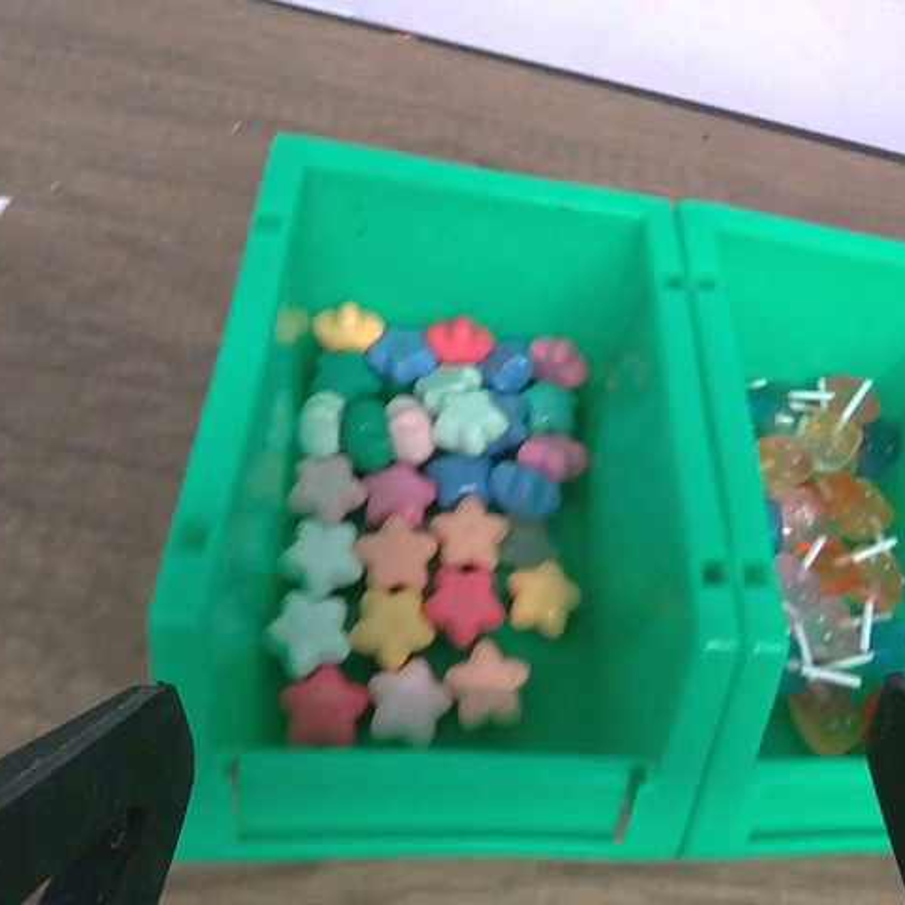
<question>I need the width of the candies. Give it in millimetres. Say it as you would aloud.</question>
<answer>Twenty-three millimetres</answer>
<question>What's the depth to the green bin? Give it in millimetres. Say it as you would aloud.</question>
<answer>One hundred fifty-two millimetres</answer>
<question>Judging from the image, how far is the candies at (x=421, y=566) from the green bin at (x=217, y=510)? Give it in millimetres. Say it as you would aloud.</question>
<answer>Seventy-nine millimetres</answer>
